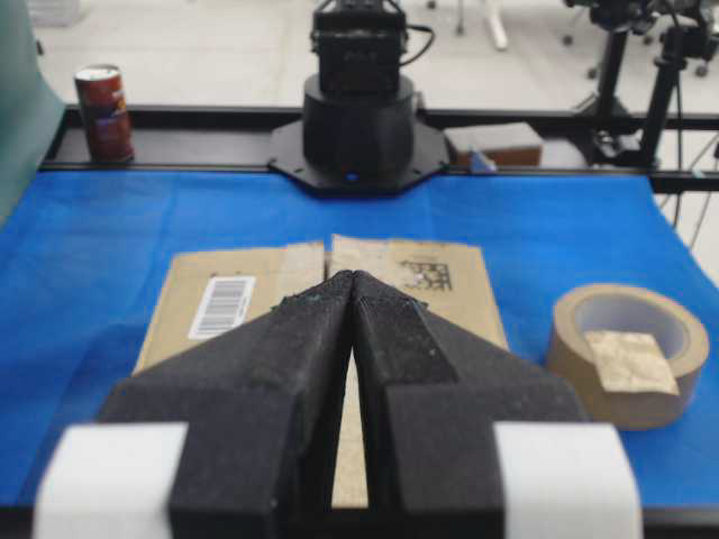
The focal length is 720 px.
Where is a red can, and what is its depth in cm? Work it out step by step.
Location: (105, 111)
Endpoints: (81, 120), (126, 111)
Apparent size = sqrt((126 - 81)^2 + (120 - 111)^2) = 46 px
Real size: about 5.5 cm
Distance = focal length * real size / apparent size = 720 * 5.5 / 46 = 86.1 cm
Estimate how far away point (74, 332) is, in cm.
57.2
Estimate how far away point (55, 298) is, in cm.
61.3
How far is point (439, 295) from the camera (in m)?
0.421
